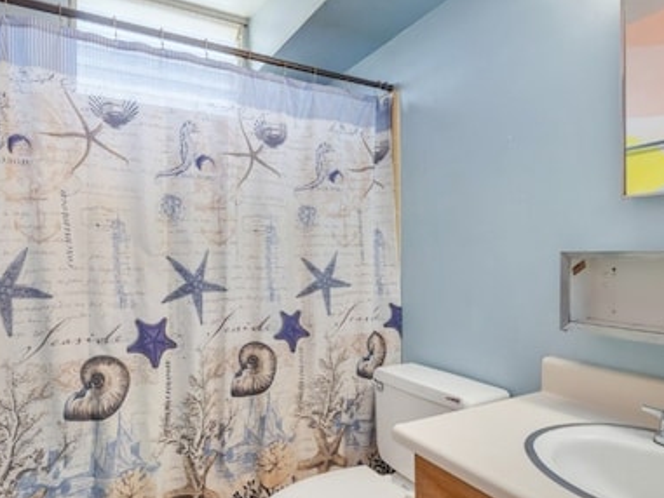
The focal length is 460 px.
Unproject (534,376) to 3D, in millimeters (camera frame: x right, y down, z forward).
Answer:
(642, 406, 1378)

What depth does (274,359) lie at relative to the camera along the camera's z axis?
1.80 meters

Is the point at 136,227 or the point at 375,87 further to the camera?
the point at 375,87

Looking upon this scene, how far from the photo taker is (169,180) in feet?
5.37

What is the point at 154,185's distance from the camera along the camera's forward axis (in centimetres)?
161

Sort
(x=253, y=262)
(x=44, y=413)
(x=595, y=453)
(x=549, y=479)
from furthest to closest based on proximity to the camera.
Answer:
(x=253, y=262) → (x=44, y=413) → (x=595, y=453) → (x=549, y=479)

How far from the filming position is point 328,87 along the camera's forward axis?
194 centimetres

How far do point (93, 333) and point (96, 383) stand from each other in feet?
0.54

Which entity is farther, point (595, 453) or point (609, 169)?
point (609, 169)

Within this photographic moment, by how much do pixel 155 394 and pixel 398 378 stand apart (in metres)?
0.86

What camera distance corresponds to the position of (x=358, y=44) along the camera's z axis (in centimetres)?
212

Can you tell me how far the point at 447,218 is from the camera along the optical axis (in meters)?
1.77

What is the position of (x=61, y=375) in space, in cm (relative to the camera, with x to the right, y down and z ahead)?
(-83, 40, 148)

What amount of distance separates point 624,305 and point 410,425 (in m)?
0.65

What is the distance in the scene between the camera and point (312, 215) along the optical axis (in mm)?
1882

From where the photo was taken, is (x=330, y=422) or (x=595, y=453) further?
(x=330, y=422)

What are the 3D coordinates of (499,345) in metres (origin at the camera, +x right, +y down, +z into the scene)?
(0.58, 0.33, 1.52)

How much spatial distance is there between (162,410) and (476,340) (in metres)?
1.13

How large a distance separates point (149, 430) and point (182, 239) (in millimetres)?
663

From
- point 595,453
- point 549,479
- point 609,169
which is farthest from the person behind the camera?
point 609,169

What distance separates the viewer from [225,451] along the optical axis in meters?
1.71

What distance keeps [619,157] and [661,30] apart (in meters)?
0.31

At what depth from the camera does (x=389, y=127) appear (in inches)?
80.9
